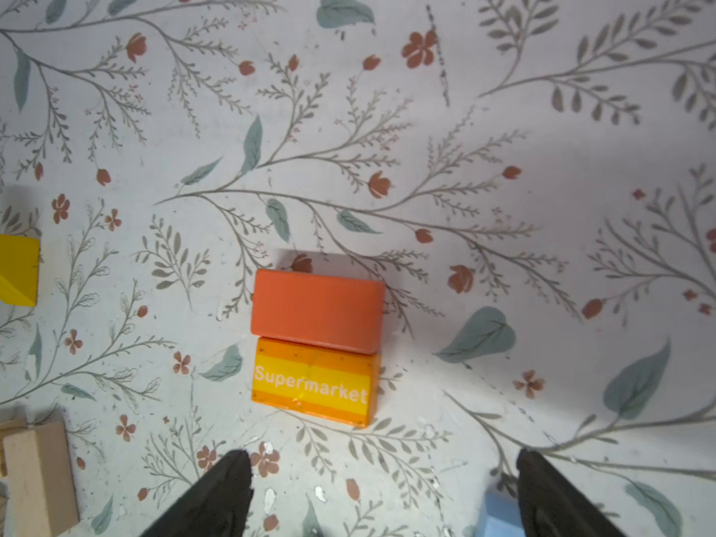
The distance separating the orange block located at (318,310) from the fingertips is 7.0 centimeters.
